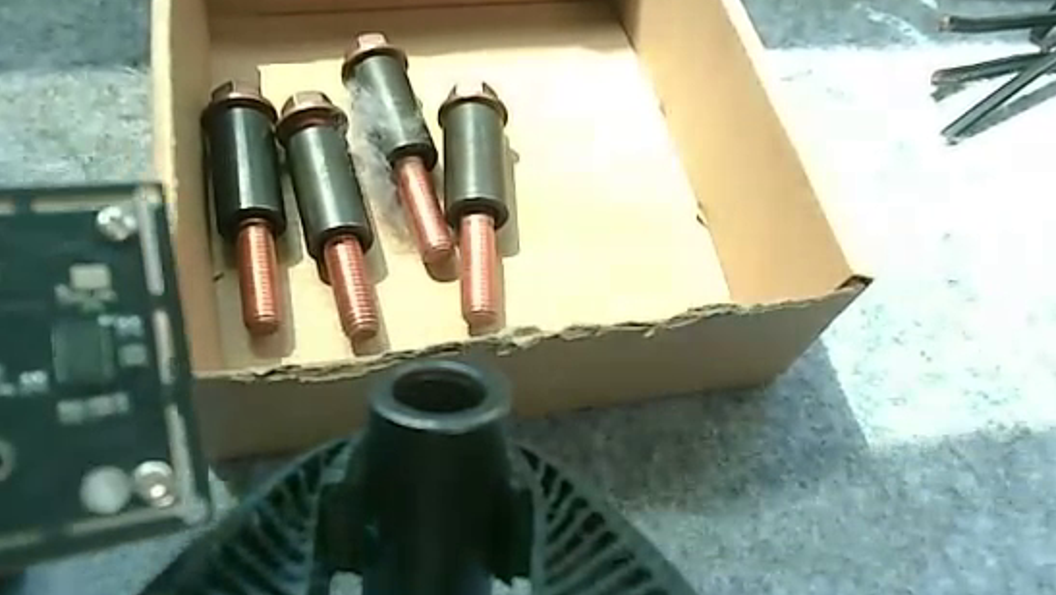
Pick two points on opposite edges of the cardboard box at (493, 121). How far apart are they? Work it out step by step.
Real size ≈ 15.1 cm
Edges: (160, 169), (770, 83)
Size in the image = sqrt((770 - 160)^2 + (169 - 83)^2) = 616 px
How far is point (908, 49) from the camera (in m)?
0.318
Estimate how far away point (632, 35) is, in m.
0.296
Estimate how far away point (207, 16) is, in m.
0.274
